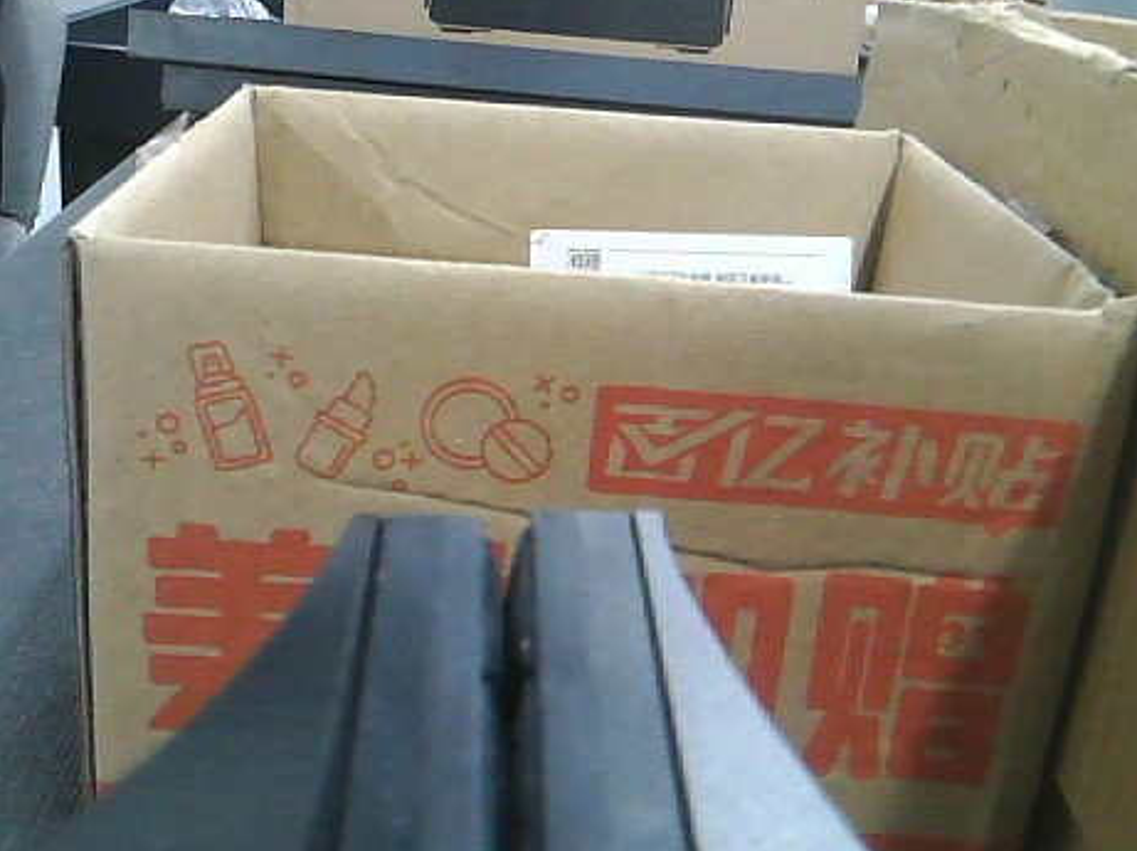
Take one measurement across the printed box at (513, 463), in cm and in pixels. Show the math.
True span ≈ 19.9 cm
Edge pixels: (77, 410), (1097, 536)
Apparent span = √((1097 - 77)² + (536 - 410)²) = 1028 px
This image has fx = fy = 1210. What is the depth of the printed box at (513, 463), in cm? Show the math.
Distance = focal length × true span / apparent span = 1210 × 19.9 / 1028 = 23.4 cm
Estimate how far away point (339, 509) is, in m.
0.25
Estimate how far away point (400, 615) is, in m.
0.09
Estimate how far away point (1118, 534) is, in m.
0.24
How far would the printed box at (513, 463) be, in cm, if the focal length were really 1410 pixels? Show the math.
Distance = focal length × true span / apparent span = 1410 × 19.9 / 1028 = 27.3 cm
